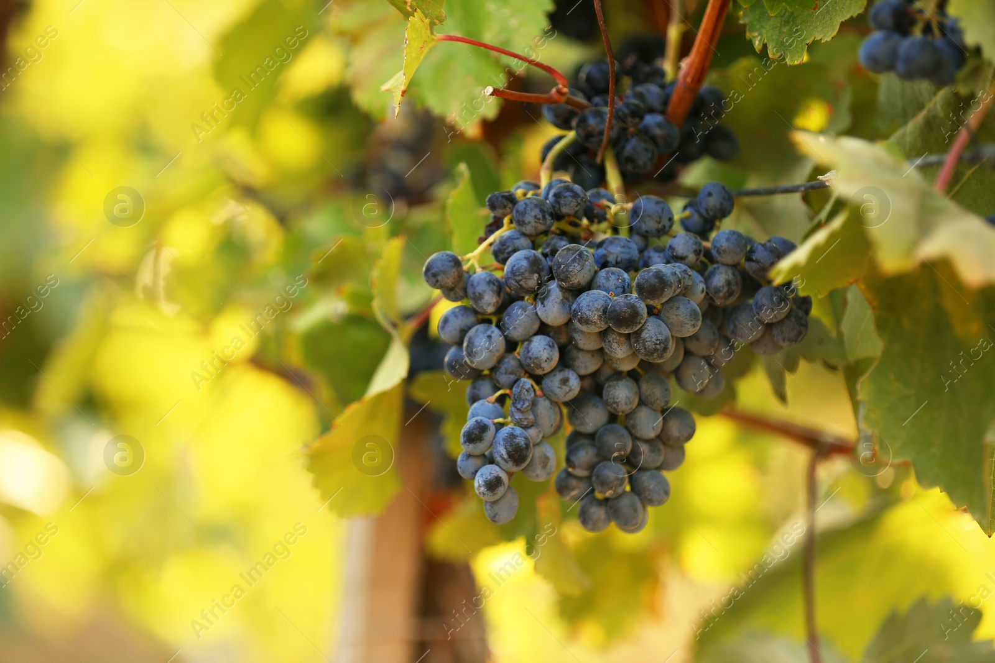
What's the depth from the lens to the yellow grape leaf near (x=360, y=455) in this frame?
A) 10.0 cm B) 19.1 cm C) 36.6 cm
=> C
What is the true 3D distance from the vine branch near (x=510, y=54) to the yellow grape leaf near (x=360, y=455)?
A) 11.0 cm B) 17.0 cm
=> B
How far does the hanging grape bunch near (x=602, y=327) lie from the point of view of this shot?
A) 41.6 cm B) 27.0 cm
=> B
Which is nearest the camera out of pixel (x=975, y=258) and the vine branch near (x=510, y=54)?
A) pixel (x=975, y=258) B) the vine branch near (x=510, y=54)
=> A
